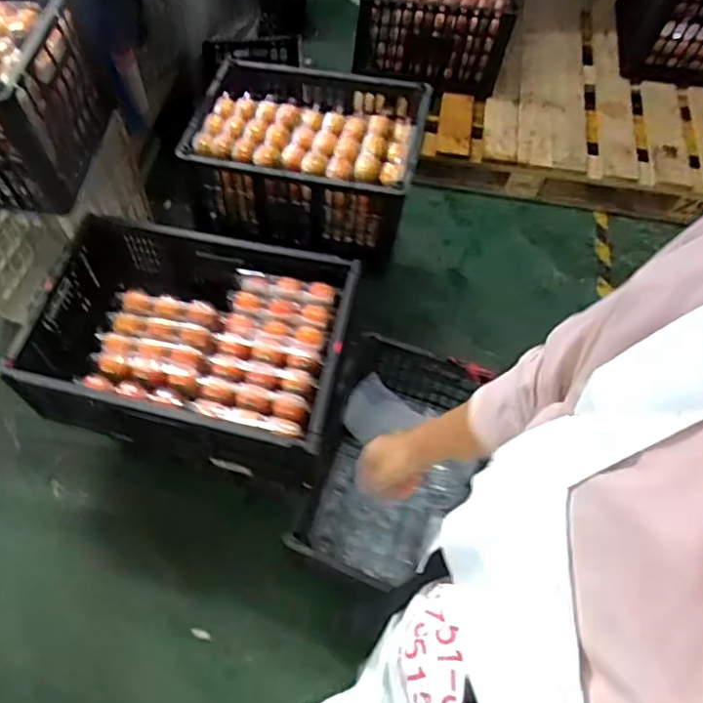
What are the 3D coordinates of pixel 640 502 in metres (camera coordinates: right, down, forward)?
(0.105, 0.055, 0.240)

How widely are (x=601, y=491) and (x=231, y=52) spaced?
5.748ft

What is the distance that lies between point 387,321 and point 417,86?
589 millimetres

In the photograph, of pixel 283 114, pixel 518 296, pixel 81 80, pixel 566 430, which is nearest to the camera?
pixel 566 430

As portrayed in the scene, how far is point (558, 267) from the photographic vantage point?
1.672 m

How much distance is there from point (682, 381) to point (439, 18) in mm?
1510

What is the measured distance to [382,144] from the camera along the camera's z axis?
1.119 m

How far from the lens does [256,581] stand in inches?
49.43

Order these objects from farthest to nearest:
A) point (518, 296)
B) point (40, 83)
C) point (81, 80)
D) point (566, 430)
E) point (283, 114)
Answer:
point (518, 296), point (283, 114), point (81, 80), point (40, 83), point (566, 430)

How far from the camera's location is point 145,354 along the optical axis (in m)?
1.012

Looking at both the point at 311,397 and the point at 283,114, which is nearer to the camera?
the point at 311,397

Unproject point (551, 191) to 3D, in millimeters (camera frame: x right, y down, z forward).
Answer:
(540, -461, 1686)

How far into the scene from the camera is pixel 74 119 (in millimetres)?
980

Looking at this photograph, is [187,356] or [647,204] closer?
[187,356]

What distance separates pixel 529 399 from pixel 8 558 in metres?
1.258

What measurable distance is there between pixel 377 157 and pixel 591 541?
97.0 cm

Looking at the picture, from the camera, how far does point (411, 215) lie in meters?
1.686

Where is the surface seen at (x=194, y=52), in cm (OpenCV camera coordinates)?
(-48.1, -91.6, 159.8)

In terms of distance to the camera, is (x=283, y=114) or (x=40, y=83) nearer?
(x=40, y=83)

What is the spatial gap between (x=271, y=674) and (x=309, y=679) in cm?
7.6

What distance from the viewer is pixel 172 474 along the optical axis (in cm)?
129.5

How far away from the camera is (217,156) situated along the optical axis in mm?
1109

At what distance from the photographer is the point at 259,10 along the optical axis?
180.8cm
